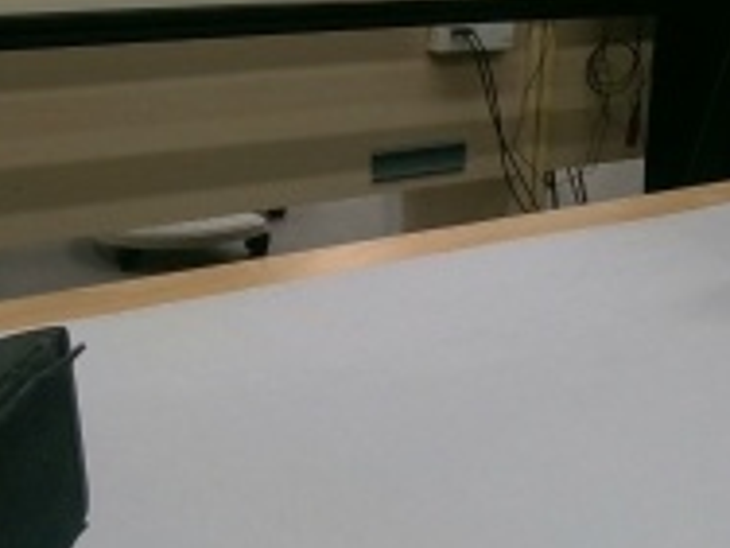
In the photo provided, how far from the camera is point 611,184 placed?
1.85 m

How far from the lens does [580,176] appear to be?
5.931 feet

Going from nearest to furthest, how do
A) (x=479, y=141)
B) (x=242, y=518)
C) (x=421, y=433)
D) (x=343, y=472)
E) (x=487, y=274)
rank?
(x=242, y=518) → (x=343, y=472) → (x=421, y=433) → (x=487, y=274) → (x=479, y=141)

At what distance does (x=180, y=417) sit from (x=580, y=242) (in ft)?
0.97

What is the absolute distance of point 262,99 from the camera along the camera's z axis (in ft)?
4.95

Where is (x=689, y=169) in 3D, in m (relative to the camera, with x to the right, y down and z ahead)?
(0.595, -0.192, 1.537)

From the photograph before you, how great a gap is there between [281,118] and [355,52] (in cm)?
18.0

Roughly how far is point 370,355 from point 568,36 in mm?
1447

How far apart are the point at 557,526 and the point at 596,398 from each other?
92mm

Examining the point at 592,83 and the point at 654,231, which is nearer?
the point at 654,231

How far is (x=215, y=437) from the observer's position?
1.089 feet

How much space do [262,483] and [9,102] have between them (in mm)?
1213

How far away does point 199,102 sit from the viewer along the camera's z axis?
4.806 feet

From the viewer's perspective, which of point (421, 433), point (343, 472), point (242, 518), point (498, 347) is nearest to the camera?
point (242, 518)

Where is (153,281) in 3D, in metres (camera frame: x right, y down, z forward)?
(-0.133, 0.005, 0.537)

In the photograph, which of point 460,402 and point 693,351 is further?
point 693,351

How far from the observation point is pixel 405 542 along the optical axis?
271 millimetres

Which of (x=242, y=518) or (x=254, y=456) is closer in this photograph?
(x=242, y=518)

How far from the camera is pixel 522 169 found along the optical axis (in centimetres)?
177.0

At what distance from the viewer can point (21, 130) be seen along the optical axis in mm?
1368

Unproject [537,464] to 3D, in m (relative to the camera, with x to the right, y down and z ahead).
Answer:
(0.064, 0.071, 0.309)

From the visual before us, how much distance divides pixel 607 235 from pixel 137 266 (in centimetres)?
174.3

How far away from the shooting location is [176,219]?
5.015ft
